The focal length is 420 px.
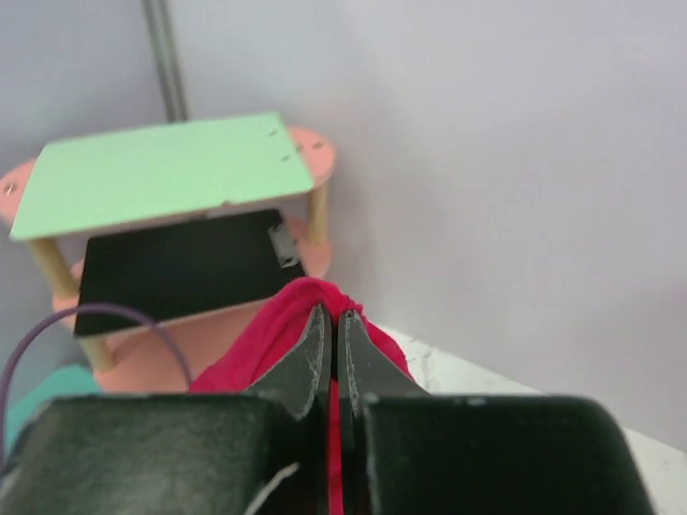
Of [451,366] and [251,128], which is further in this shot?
[451,366]

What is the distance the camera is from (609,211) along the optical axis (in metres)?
0.50

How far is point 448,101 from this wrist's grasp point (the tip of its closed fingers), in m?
0.45

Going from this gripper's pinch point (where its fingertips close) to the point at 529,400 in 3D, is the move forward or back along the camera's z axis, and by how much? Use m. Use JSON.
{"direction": "back", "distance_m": 0.115}

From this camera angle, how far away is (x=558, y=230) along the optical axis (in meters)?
0.54

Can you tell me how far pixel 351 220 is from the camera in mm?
698

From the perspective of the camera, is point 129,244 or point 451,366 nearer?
point 129,244

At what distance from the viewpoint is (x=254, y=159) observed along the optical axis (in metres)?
0.53

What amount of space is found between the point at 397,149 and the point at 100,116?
1.425 feet

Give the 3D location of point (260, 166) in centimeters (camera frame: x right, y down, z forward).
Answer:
(-9.9, -11.2, 51.2)

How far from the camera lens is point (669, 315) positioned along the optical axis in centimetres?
53.7

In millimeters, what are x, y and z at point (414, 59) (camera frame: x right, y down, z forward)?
(89, -241, 506)

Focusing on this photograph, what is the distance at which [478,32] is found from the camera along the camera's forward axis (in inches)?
18.12

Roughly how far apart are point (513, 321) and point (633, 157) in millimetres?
296

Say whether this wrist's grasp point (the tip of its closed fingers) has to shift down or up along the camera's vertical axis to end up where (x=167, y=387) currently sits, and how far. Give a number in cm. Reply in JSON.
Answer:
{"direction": "down", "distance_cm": 18.3}

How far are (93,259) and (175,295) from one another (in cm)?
15.4

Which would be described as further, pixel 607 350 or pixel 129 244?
pixel 129 244

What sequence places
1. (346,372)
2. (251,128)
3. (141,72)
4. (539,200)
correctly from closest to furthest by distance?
(346,372), (539,200), (251,128), (141,72)

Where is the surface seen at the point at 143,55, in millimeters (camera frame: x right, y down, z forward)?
(-302, -310, 633)

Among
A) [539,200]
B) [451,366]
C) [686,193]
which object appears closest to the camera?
[686,193]

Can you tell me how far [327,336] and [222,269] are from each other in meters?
0.54

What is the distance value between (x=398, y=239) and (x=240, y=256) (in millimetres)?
250

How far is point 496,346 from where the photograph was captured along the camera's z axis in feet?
2.31

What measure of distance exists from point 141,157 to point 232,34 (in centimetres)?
23.2

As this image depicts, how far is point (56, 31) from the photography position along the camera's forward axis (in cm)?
51.4

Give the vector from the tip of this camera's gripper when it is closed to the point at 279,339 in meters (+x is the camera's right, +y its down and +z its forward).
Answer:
(-0.021, 0.010, 0.008)

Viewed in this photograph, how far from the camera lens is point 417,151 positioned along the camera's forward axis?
1.884ft
